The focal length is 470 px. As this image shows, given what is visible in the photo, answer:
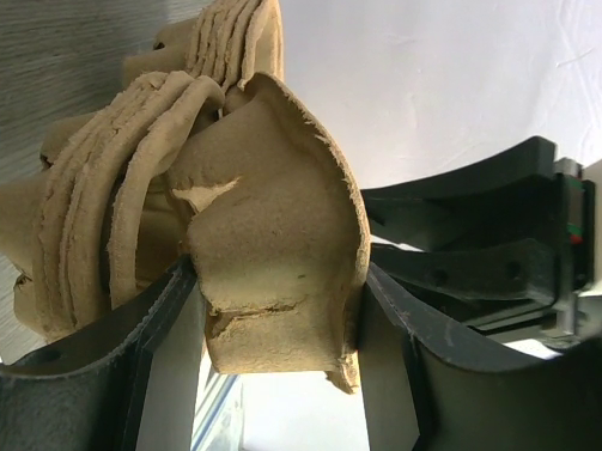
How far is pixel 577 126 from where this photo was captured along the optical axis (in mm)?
418

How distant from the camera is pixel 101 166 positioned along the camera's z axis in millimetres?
130

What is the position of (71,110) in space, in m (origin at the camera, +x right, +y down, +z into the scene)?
(-0.112, -0.056, 0.223)

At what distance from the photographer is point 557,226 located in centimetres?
17.9

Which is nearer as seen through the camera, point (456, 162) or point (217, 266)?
point (217, 266)

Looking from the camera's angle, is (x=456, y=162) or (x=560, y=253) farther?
(x=456, y=162)

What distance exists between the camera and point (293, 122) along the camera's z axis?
14.5cm

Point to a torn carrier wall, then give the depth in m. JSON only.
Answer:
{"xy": [265, 218], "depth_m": 0.132}

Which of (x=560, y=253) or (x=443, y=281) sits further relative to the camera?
(x=443, y=281)

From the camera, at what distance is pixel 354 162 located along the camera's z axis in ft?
1.603

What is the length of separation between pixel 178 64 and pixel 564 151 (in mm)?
368

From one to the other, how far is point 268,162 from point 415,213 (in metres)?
0.109

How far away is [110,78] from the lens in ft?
0.807

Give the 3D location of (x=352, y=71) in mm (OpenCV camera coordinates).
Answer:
(49, -149, 448)

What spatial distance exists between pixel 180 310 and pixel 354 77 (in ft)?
1.282

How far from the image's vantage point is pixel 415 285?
204 mm

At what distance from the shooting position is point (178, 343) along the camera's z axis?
10.4cm

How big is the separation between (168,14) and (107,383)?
0.892ft
